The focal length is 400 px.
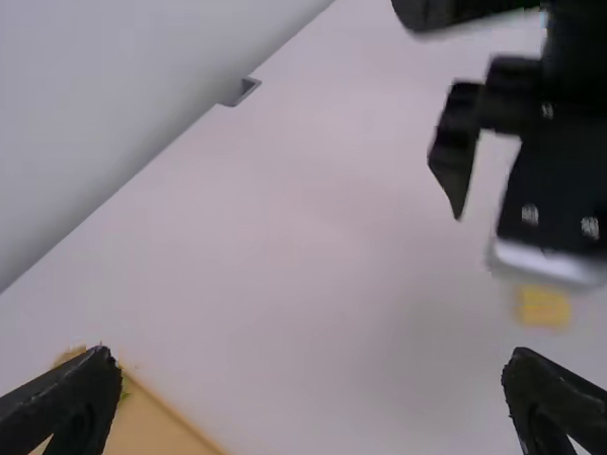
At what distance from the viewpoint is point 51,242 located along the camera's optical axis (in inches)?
18.05

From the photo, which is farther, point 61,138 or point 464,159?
point 61,138

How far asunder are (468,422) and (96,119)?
47.0cm

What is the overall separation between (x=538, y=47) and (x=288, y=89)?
1.125ft

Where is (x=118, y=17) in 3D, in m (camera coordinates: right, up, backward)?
(-0.197, 0.223, -0.417)

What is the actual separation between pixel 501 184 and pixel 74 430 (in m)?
0.419

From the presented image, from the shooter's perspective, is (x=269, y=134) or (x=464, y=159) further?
(x=269, y=134)

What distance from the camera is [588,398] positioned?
68mm

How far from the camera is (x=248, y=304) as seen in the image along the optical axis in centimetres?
36.7

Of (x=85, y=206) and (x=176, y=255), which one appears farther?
(x=85, y=206)

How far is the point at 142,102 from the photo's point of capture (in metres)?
0.484

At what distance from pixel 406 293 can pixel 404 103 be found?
0.261 metres

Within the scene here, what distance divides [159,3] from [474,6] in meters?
0.435

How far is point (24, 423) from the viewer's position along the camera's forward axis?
0.215ft

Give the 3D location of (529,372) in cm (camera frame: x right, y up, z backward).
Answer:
(4.9, -3.1, -8.4)

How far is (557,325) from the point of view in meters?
0.317

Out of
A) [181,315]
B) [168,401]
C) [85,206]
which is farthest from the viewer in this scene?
[85,206]

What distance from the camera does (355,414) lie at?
0.301m

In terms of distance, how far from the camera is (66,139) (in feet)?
1.396

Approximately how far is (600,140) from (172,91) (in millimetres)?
479

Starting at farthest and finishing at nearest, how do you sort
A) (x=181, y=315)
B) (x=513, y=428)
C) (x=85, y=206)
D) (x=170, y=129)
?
1. (x=170, y=129)
2. (x=85, y=206)
3. (x=181, y=315)
4. (x=513, y=428)

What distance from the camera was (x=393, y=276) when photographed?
363mm

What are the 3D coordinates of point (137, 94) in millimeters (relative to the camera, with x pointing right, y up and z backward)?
(-200, 159, -473)
